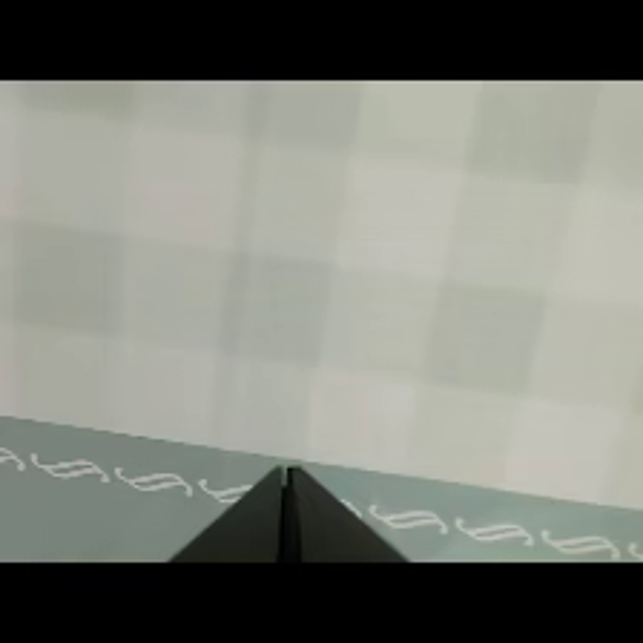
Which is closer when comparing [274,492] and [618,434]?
[274,492]

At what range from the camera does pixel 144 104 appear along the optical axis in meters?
0.238

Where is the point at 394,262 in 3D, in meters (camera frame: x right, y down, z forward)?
(0.044, -0.036, 0.252)

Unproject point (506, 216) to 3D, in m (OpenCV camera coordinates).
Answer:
(0.084, -0.052, 0.244)

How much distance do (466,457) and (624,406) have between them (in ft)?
0.211

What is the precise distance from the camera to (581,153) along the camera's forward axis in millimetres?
236

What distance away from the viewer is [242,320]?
261mm

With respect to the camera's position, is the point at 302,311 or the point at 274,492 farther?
the point at 302,311

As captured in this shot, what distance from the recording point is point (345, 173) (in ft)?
0.796

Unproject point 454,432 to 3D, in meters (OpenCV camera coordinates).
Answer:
(0.072, 0.031, 0.269)

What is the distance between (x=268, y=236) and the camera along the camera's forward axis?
0.251 meters

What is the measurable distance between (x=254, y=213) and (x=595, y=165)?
0.125 meters

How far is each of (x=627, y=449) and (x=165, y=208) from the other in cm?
20.8

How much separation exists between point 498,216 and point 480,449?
9.4cm

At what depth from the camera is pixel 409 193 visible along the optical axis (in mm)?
244

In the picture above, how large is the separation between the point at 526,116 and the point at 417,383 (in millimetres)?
106

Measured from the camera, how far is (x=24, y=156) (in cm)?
24.5

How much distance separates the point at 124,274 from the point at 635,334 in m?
0.199

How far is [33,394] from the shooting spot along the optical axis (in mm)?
273

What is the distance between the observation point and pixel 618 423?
0.265 m
